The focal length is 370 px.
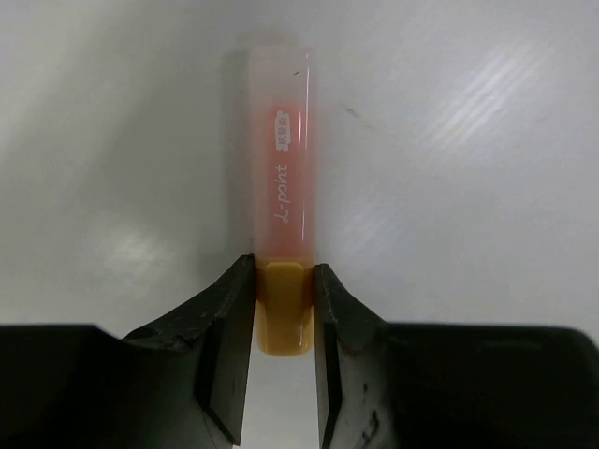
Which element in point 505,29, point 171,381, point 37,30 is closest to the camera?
point 171,381

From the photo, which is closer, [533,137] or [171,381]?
[171,381]

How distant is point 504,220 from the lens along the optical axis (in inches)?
6.71

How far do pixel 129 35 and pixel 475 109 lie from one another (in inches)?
5.19

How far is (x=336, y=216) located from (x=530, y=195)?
9.4cm

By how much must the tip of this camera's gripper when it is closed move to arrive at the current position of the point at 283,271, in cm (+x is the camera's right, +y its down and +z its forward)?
(0.0, -0.1, -1.5)

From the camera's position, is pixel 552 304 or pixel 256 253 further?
pixel 552 304

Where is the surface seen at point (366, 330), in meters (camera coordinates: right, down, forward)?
(0.014, 0.022, 0.078)

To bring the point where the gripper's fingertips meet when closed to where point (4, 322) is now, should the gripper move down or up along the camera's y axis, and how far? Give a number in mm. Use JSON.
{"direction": "down", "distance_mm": 19}

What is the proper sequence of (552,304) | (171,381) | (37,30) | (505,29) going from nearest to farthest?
(171,381) → (37,30) → (505,29) → (552,304)

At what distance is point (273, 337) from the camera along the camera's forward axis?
143 millimetres

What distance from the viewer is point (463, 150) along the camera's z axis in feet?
0.51

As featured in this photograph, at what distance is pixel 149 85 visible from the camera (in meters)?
0.12

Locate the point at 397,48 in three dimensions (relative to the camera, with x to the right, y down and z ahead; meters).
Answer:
(0.036, -0.067, 0.135)

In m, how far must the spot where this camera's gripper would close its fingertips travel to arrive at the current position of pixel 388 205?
0.05

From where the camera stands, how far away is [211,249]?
0.476 feet

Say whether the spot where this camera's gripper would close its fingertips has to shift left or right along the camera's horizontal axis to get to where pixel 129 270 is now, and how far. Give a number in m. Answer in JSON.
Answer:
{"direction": "left", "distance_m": 0.059}

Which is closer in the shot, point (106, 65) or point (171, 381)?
point (171, 381)

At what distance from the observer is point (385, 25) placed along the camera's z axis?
0.433 ft

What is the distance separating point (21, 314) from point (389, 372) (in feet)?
0.50

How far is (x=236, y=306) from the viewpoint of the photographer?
0.10 meters

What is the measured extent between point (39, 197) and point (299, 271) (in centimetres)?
9.4

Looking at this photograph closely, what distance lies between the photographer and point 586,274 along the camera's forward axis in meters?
0.19

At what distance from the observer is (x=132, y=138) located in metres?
0.13

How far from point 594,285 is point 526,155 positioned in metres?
0.09

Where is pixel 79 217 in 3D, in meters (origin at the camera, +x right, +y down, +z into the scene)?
(-0.079, -0.004, 0.131)

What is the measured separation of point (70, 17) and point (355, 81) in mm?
95
